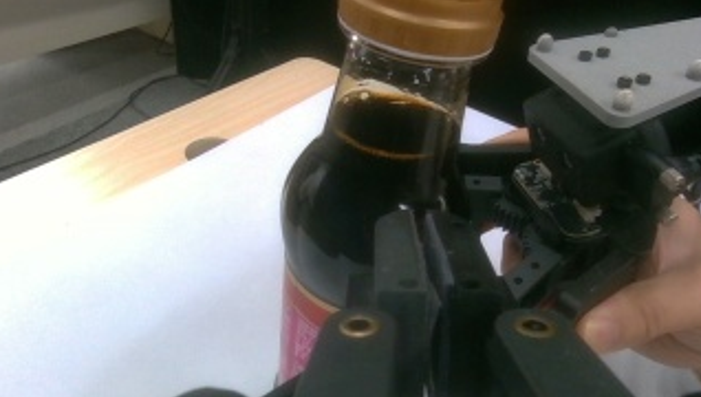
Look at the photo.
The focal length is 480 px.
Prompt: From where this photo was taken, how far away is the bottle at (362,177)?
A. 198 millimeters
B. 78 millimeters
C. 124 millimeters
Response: C

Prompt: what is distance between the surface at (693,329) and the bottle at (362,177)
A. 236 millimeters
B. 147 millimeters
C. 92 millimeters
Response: B

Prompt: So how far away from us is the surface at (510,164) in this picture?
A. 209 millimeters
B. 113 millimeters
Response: A

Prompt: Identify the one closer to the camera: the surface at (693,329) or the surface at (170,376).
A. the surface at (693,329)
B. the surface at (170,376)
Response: A

